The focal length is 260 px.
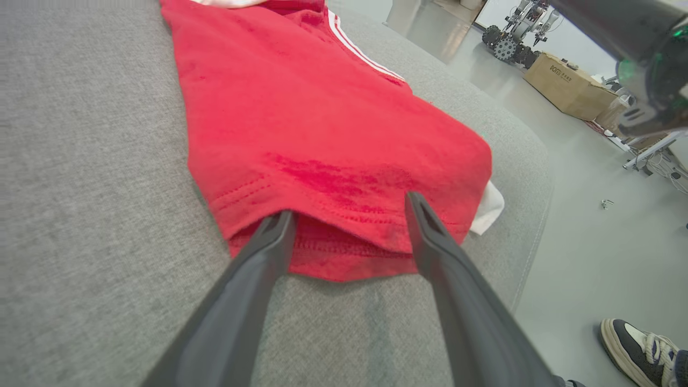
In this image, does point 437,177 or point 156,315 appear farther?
point 437,177

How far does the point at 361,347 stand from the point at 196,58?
0.173 metres

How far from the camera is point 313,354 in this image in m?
0.096

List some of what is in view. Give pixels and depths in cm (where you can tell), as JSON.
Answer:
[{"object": "garment", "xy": [322, 119], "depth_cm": 14.6}, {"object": "cardboard box", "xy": [570, 86]}]

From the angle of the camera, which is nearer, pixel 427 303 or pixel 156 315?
pixel 156 315

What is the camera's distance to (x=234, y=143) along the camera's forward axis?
0.380 ft

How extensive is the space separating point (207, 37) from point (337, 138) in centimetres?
10.8

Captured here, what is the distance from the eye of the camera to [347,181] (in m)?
0.125

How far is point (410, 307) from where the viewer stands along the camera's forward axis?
0.402 feet

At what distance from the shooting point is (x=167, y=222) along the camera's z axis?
0.339 feet

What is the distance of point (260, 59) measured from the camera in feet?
0.526

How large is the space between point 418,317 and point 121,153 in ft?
0.497

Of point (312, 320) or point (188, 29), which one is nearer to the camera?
point (312, 320)

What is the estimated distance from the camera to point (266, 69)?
15.6 cm

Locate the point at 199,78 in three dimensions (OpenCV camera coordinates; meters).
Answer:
(-0.079, -0.059, 0.143)

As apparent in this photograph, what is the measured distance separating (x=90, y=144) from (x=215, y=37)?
0.095m

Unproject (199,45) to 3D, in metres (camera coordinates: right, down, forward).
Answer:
(-0.087, -0.085, 0.157)

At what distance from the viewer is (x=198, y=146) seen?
0.386 feet
